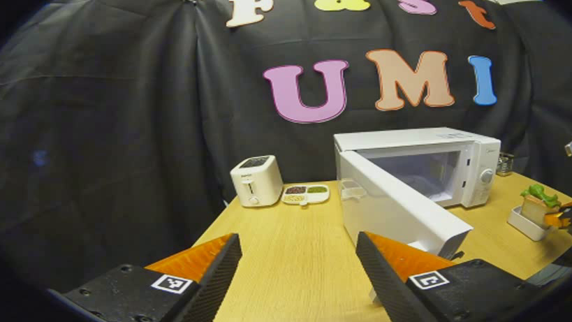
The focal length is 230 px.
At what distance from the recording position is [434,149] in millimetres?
435

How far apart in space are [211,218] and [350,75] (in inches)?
33.95

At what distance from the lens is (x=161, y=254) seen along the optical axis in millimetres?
633

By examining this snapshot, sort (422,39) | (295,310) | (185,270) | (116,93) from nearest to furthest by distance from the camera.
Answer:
1. (185,270)
2. (295,310)
3. (116,93)
4. (422,39)

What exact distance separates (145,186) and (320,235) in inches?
22.11

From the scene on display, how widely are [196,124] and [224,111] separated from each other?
132 mm

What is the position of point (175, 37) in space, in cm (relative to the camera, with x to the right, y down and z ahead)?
(-46.0, -56.4, 69.8)

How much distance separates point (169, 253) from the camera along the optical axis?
26.17 inches

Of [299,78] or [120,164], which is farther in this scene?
[299,78]

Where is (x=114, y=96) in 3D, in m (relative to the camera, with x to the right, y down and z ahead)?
(-0.527, -0.213, 0.504)

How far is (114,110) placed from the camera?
0.512 metres

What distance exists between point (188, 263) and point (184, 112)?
0.813 metres

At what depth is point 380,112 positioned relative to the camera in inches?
30.29

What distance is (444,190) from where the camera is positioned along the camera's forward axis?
51.1cm

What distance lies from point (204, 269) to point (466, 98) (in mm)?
1064

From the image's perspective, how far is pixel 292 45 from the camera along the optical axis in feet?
2.419

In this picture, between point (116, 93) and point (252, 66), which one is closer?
point (116, 93)

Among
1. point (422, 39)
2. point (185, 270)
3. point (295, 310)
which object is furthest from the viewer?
point (422, 39)

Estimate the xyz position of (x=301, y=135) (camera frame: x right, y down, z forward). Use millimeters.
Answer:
(58, -111, 839)

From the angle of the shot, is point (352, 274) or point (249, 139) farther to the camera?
point (249, 139)

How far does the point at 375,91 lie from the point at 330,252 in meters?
0.647

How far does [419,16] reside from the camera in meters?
0.616

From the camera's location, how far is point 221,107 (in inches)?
32.88
